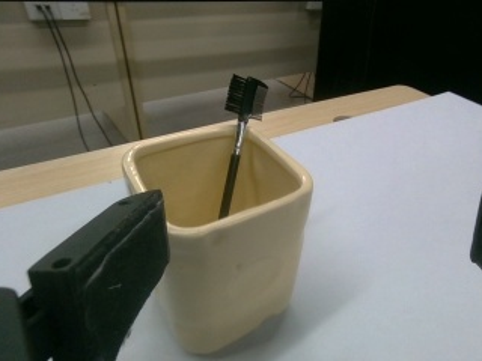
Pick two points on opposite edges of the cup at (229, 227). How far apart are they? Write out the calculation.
Real span: about 12.8 cm
Edge pixels: (182, 132), (272, 314)
Span in the image = sqrt((272 - 182)^2 + (314 - 132)^2) = 203 px
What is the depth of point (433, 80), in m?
1.187
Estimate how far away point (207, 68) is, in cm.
150.9
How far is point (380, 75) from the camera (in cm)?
142.2
